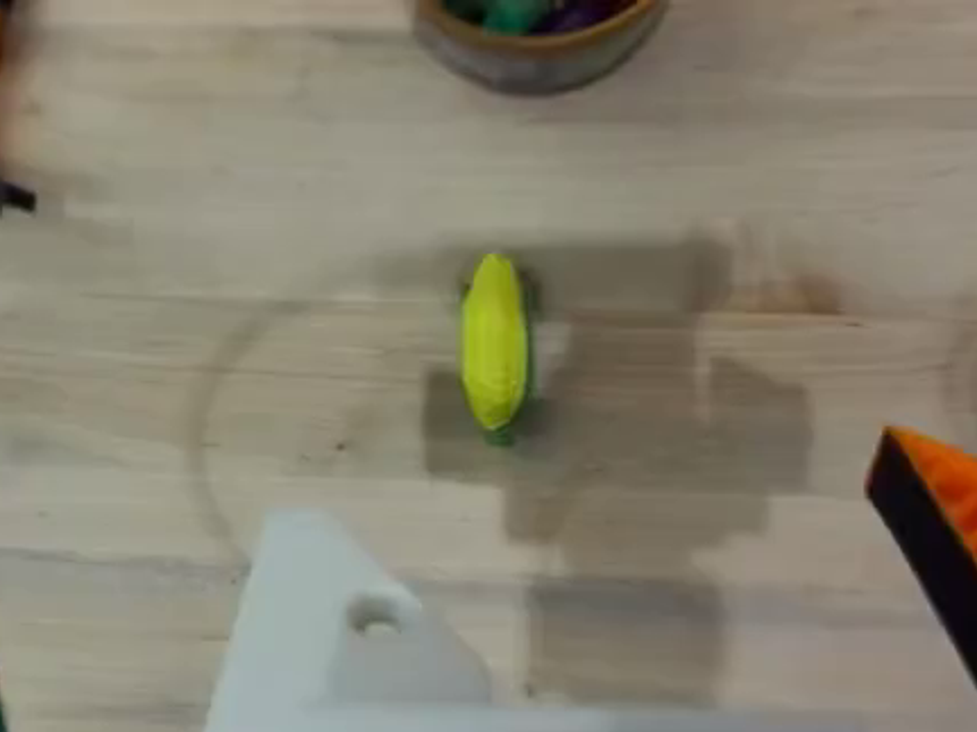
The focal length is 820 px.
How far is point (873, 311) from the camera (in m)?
0.410
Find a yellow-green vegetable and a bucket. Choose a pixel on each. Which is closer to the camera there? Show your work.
Yellow-green vegetable: pixel (493, 341), depth ≈ 39.2 cm
Bucket: pixel (538, 46), depth ≈ 31.8 cm
Comparison: 31.8 < 39.2
Answer: bucket
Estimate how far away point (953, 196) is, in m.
0.405
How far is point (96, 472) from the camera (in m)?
0.440
